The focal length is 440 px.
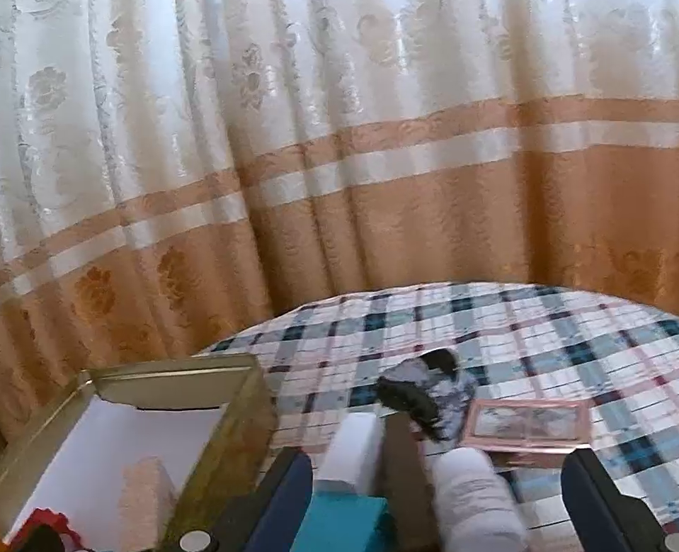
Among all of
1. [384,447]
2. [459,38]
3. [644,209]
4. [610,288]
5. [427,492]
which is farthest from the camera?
[610,288]

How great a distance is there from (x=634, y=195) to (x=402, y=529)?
53.2 centimetres

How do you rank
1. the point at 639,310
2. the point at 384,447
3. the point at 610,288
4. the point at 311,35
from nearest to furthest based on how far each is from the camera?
the point at 384,447, the point at 639,310, the point at 311,35, the point at 610,288

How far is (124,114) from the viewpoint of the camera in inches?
19.47

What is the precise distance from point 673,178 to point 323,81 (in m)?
0.458

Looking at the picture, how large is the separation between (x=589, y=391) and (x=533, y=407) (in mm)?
52

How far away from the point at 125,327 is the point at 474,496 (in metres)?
0.661

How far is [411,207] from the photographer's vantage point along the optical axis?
48.1 centimetres

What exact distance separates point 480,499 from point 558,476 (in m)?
0.066

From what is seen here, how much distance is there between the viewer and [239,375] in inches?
12.34

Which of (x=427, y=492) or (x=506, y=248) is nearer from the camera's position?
(x=427, y=492)

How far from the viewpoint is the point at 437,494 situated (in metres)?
0.174

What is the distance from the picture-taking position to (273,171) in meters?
0.510

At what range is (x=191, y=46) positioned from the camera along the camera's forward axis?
45.7 centimetres

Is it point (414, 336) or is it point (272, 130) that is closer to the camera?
point (414, 336)

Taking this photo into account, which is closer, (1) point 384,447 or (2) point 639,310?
(1) point 384,447

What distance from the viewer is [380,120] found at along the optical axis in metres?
0.454

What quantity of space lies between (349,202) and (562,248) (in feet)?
0.846

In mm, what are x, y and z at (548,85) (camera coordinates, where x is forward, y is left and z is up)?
(413, -218, 223)

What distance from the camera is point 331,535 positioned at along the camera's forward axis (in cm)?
16.3

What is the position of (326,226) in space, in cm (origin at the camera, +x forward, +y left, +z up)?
(51.3, 1.6, 5.8)

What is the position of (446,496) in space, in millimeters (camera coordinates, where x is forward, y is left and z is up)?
(166, -44, -95)

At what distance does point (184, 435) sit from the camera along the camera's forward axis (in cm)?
30.3
